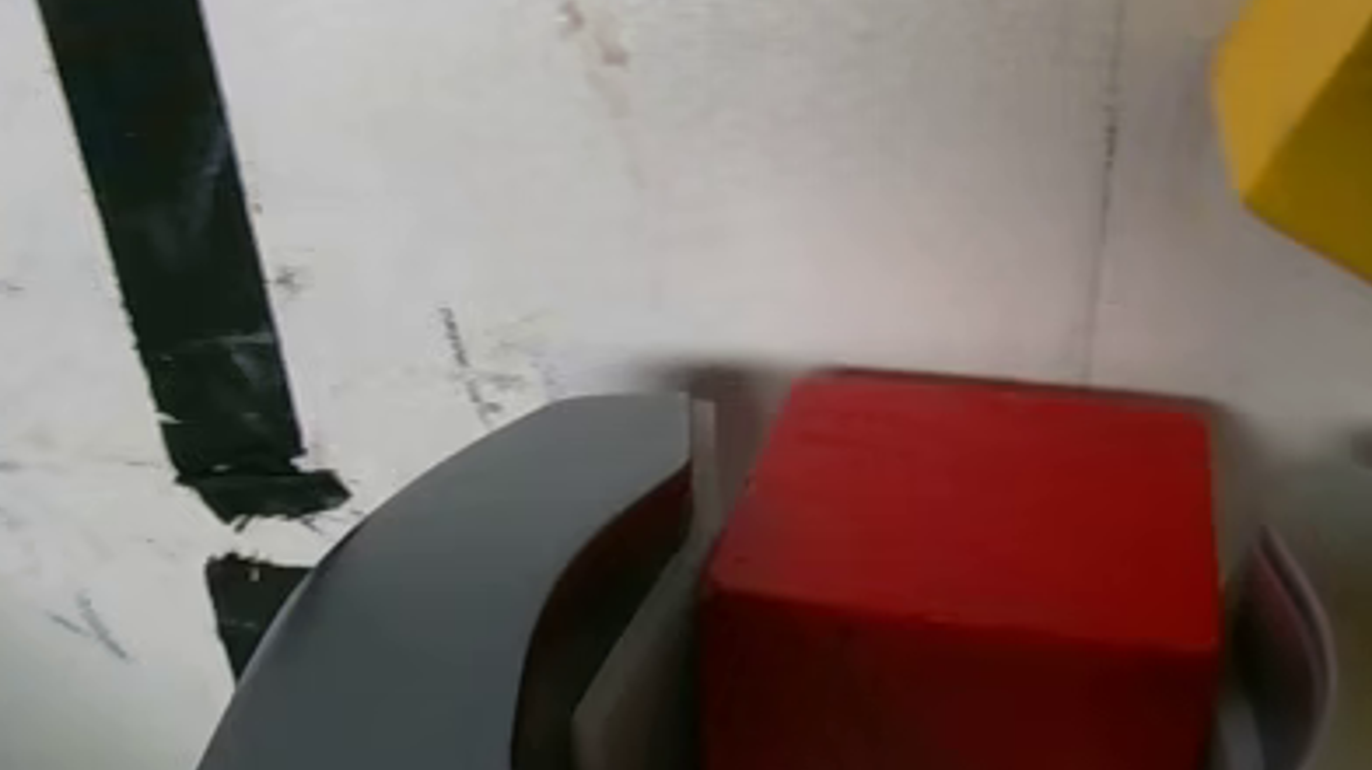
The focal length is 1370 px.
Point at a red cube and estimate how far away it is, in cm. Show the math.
Location: (964, 614)
Endpoints: (701, 658), (1216, 658)
Apparent size = 1216 - 701 = 515 px
Actual size: about 3.9 cm
Distance from the camera = focal length * actual size / apparent size = 1370 * 3.9 / 515 = 10.4 cm
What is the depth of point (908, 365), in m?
0.14
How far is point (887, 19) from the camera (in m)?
0.12
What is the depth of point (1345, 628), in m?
0.08
